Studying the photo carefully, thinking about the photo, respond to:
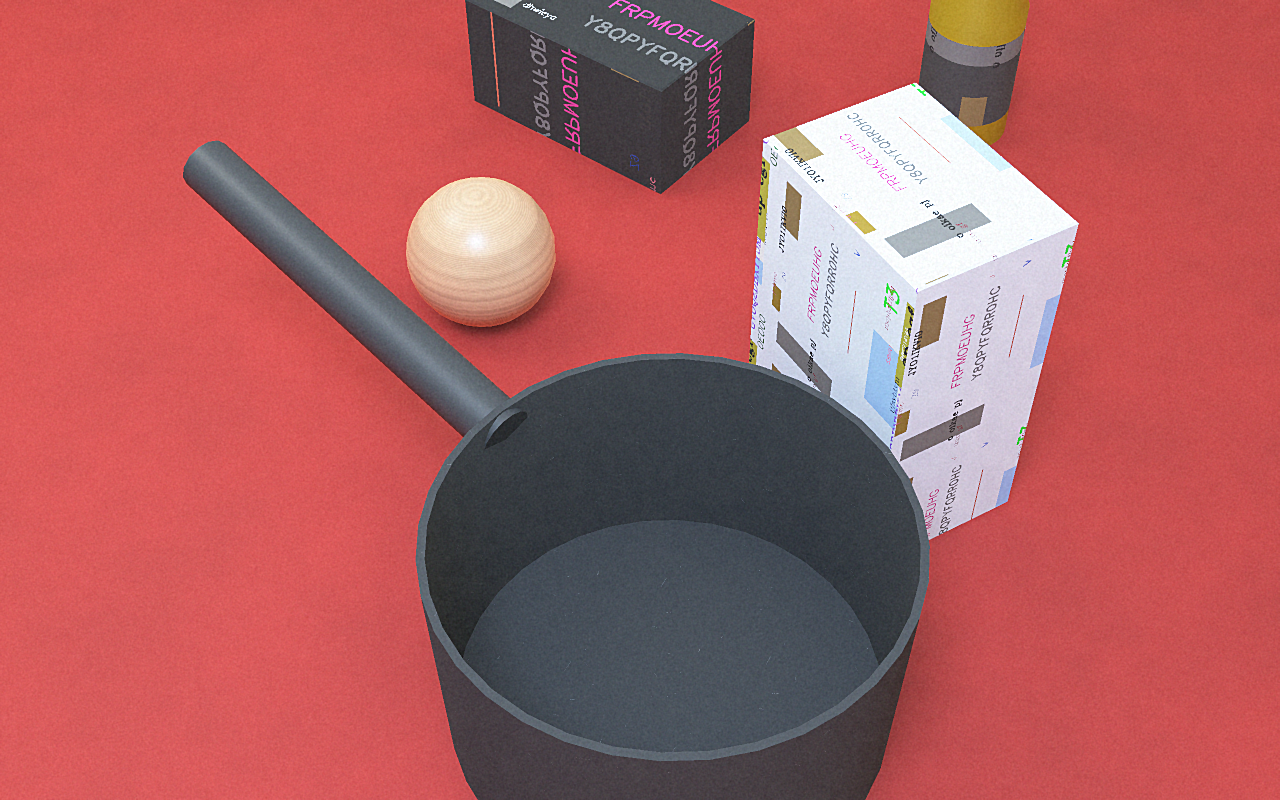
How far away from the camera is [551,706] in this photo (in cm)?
59.8

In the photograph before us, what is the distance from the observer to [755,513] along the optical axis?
0.642 m

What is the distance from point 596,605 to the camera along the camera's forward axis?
629 mm

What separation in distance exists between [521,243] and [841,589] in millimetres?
204

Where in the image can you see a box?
(911, 289)

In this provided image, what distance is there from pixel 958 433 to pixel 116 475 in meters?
0.348

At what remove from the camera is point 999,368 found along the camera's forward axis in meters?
0.594

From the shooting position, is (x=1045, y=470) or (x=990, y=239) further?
(x=1045, y=470)

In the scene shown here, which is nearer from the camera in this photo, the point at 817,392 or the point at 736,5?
the point at 817,392

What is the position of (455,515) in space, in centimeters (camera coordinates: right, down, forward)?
(-6.5, 4.1, 57.3)

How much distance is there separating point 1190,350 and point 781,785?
33.4cm

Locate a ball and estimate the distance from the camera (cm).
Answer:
(480,251), 69.2 cm

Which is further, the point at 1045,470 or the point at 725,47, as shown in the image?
the point at 725,47

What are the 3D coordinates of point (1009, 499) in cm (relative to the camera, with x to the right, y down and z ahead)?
(15.3, 4.1, 66.9)

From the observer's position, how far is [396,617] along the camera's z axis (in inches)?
24.80

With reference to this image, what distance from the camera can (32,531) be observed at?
66.0 centimetres

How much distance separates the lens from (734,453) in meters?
0.623

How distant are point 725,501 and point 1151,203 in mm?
300

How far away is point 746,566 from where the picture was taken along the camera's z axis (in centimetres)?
64.1
